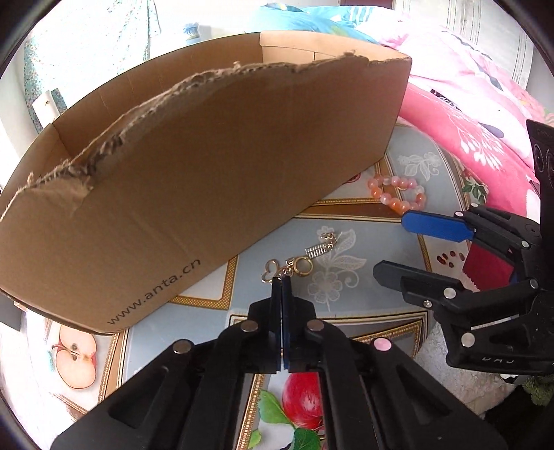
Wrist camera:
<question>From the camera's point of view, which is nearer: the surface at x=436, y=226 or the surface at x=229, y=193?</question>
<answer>The surface at x=229, y=193, by the look of it.</answer>
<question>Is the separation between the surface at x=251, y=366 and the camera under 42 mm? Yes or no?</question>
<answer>No.</answer>
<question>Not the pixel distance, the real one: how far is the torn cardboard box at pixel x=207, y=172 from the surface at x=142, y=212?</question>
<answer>approx 29 mm</answer>
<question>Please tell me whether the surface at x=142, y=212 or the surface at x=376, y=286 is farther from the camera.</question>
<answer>I think the surface at x=376, y=286.</answer>
